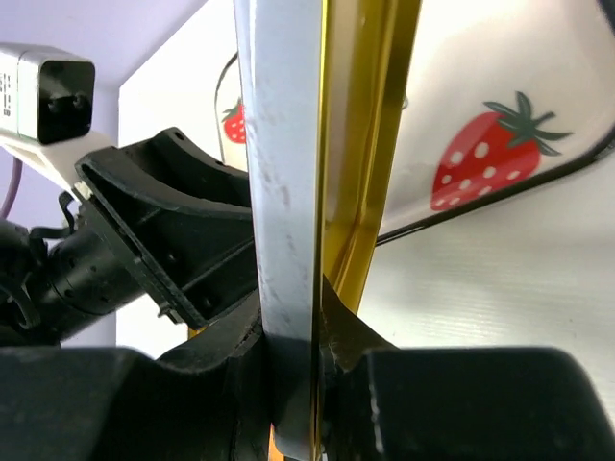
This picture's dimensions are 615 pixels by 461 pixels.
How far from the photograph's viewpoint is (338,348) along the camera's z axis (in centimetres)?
7.8

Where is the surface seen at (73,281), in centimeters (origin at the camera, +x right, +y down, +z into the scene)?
(-13.5, 2.8, 21.6)

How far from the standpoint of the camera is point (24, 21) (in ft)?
1.922

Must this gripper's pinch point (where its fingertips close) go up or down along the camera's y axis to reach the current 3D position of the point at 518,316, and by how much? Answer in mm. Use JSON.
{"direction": "down", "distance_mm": 30}

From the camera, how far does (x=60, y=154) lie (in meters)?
0.190

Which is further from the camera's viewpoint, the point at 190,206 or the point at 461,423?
the point at 190,206

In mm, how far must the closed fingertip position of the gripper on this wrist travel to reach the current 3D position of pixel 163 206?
69

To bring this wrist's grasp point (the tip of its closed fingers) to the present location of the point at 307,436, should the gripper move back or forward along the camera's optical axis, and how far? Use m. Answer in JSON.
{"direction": "back", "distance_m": 0.048}

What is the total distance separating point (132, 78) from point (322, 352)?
843mm

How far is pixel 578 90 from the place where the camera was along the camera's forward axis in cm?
20.2

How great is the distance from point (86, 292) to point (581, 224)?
0.912 feet

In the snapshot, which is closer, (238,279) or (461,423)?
(461,423)

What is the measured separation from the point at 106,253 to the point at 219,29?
409 mm

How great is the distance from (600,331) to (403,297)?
11.9 cm

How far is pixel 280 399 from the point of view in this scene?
9.7cm

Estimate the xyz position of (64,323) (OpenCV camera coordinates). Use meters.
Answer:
(-0.151, 0.056, 0.232)

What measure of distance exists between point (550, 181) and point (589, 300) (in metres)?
0.067

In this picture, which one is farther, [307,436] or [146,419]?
[307,436]

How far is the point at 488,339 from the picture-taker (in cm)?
23.3

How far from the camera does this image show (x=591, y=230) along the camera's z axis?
0.197m

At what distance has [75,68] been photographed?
18.9 centimetres

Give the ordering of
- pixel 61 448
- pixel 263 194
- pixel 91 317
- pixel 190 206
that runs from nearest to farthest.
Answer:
pixel 61 448 → pixel 263 194 → pixel 190 206 → pixel 91 317

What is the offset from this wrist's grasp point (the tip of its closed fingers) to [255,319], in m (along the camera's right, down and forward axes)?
(-0.009, 0.003, -0.053)

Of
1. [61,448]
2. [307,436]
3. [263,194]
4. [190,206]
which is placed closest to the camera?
[61,448]

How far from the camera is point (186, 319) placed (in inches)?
7.16

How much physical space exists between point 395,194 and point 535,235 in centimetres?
10.0

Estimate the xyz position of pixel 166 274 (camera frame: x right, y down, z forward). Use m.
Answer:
(-0.066, 0.019, 0.174)
